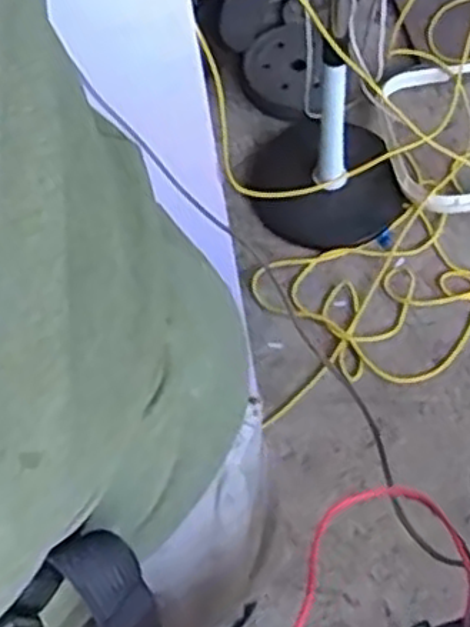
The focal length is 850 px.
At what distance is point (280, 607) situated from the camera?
1.203 metres

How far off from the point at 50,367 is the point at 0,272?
0.040 metres

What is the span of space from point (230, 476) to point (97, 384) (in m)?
0.199

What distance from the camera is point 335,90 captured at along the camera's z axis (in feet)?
4.233

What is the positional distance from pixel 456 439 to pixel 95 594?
1.039 meters

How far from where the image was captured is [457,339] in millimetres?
1367

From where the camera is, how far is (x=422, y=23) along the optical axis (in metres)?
1.650

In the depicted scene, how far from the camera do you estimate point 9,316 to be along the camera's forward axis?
26.8 cm

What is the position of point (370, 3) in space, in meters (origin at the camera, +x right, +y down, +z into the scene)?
(0.222, -0.510, 1.327)

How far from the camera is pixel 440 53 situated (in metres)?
1.618

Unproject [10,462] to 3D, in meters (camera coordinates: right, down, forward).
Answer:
(-0.068, 0.044, 0.284)

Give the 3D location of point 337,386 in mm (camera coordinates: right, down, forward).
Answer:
(160, 108, 1325)

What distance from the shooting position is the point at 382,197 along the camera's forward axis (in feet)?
4.980

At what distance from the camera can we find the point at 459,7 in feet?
5.254

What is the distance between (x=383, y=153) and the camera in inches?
59.80

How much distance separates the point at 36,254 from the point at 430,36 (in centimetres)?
154.9

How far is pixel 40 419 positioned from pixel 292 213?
1.241 m

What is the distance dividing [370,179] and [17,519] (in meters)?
1.312
